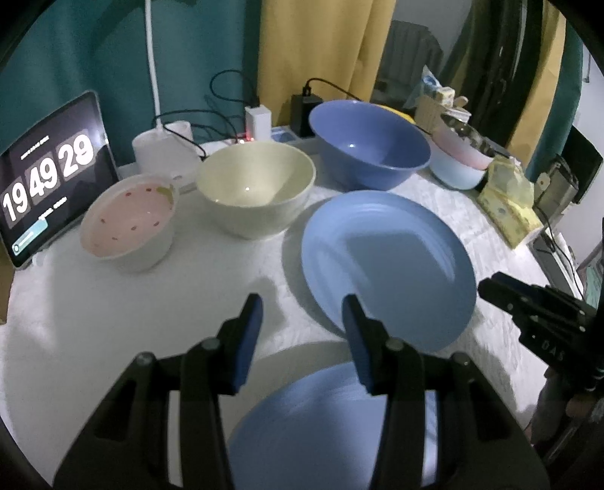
| depth at pixel [111, 325] (centimeters) | 15.8 |
| pixel [295, 417] distance to camera (centimeters) | 13.1 |
| pixel [408, 256] camera depth (centimeters) | 23.6 |
